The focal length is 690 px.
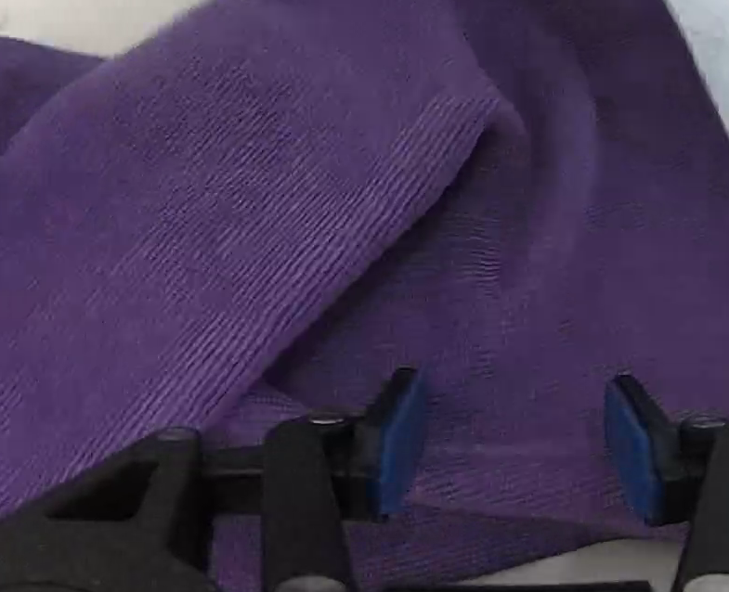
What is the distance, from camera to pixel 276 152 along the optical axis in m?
0.143

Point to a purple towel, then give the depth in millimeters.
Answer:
(278, 186), 140 millimeters

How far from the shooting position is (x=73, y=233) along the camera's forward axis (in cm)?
14.2

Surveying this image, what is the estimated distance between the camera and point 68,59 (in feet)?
0.549

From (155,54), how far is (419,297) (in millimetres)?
84

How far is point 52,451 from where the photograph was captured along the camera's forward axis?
128mm

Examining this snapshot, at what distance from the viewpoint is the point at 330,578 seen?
0.067m

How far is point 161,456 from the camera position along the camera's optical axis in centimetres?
9.0

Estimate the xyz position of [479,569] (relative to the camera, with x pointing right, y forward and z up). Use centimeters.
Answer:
(2.2, 13.9, -5.9)

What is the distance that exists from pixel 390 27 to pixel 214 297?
86 mm

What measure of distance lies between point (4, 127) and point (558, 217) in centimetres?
14.3

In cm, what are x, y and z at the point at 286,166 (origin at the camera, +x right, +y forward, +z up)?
(-1.7, 14.2, 2.6)

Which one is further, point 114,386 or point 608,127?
point 608,127

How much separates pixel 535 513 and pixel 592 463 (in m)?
0.017

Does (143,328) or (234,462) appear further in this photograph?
(143,328)

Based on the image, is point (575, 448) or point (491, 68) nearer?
point (575, 448)

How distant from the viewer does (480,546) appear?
139 mm

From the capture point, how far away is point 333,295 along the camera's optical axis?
0.137 m
